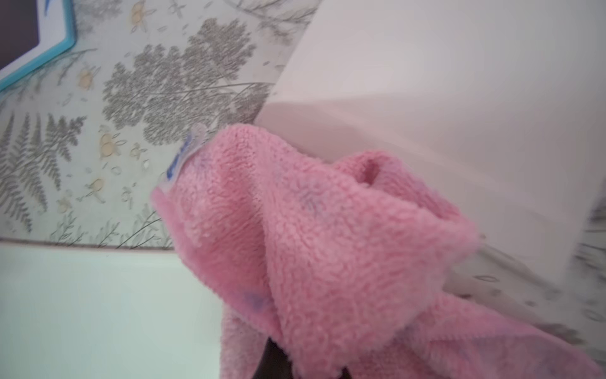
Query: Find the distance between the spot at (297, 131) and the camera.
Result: about 12.7 centimetres
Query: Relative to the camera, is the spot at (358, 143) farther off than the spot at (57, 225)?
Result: no
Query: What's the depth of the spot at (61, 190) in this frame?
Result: about 16.6 centimetres
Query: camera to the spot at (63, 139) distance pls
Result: about 17.4 centimetres
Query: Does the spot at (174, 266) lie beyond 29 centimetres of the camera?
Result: no
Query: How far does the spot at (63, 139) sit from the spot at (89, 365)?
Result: about 16.0 centimetres
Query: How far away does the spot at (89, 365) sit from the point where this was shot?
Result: about 13.6 centimetres
